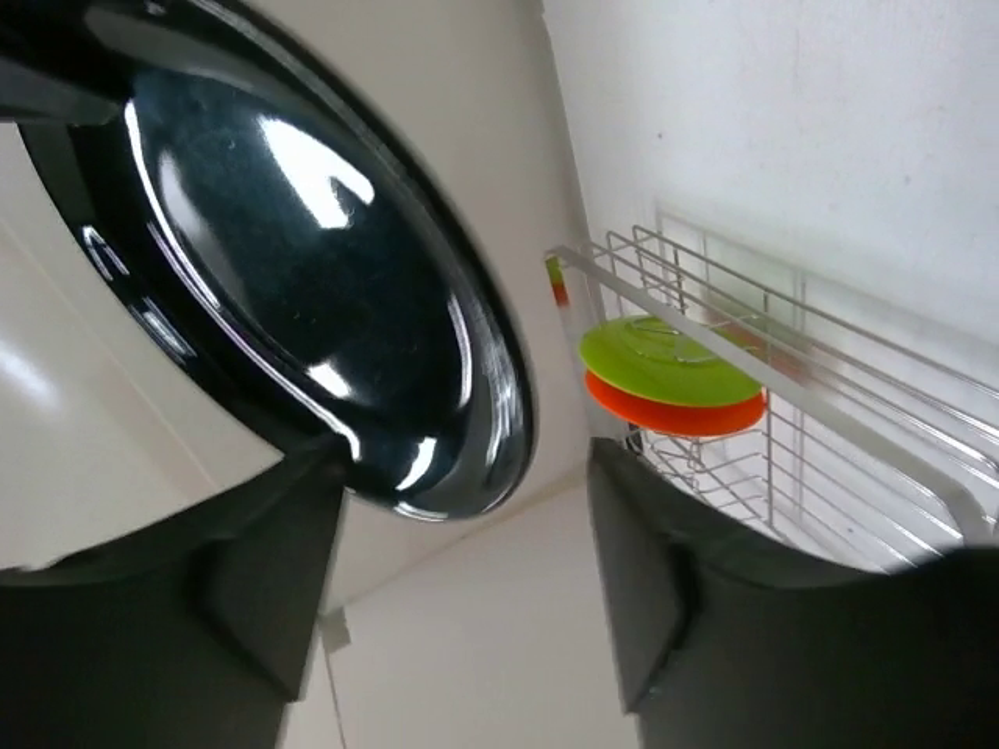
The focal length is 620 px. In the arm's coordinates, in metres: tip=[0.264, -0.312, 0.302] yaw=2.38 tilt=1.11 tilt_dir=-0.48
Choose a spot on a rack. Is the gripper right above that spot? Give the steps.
Rack: pixel (859, 359)
Going straight down, the gripper lands at: (465, 449)
Gap right in the image ≈ -0.008 m, ignoring height (the point only appears right of the landing spot because of the viewpoint)
Gap up in the image ≈ -0.236 m, ignoring height (the point only appears above the landing spot because of the viewpoint)
Image right, in the arm's axes = (cos(yaw), sin(yaw)) = (cos(2.38), sin(2.38)) = (-0.724, 0.690)
Image up, in the arm's axes = (-sin(yaw), cos(yaw)) = (-0.690, -0.724)
Move = gap right × image right + gap up × image up = -0.008 × (-0.724, 0.690) + (-0.236) × (-0.690, -0.724) = (0.169, 0.165) m
New position = tip + move = (0.264, -0.312) + (0.169, 0.165) = (0.433, -0.147) m
Length of the move = √(0.169² + 0.165²) = 0.236 m
Lined up (within 0.02 m)? 0.236 ≥ 0.02, so no
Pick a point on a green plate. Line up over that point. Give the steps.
Green plate: pixel (636, 354)
Going straight down, the gripper lands at: (465, 449)
Gap right in the image ≈ -0.102 m, ignoring height (the point only appears right of the landing spot because of the viewpoint)
Gap up in the image ≈ -0.295 m, ignoring height (the point only appears above the landing spot because of the viewpoint)
Image right, in the arm's axes = (cos(yaw), sin(yaw)) = (cos(2.38), sin(2.38)) = (-0.724, 0.690)
Image up, in the arm's axes = (-sin(yaw), cos(yaw)) = (-0.690, -0.724)
Move = gap right × image right + gap up × image up = -0.102 × (-0.724, 0.690) + (-0.295) × (-0.690, -0.724) = (0.277, 0.143) m
New position = tip + move = (0.264, -0.312) + (0.277, 0.143) = (0.541, -0.169) m
Length of the move = √(0.277² + 0.143²) = 0.312 m
Already lined up (within 0.02 m)? 0.312 ≥ 0.02, so no
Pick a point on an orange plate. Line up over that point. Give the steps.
Orange plate: pixel (661, 417)
Going straight down, the gripper lands at: (465, 449)
Gap right in the image ≈ -0.048 m, ignoring height (the point only appears right of the landing spot because of the viewpoint)
Gap up in the image ≈ -0.293 m, ignoring height (the point only appears above the landing spot because of the viewpoint)
Image right, in the arm's axes = (cos(yaw), sin(yaw)) = (cos(2.38), sin(2.38)) = (-0.724, 0.690)
Image up, in the arm's axes = (-sin(yaw), cos(yaw)) = (-0.690, -0.724)
Move = gap right × image right + gap up × image up = -0.048 × (-0.724, 0.690) + (-0.293) × (-0.690, -0.724) = (0.237, 0.179) m
New position = tip + move = (0.264, -0.312) + (0.237, 0.179) = (0.501, -0.133) m
Length of the move = √(0.237² + 0.179²) = 0.297 m
Already lined up (within 0.02 m)? 0.297 ≥ 0.02, so no
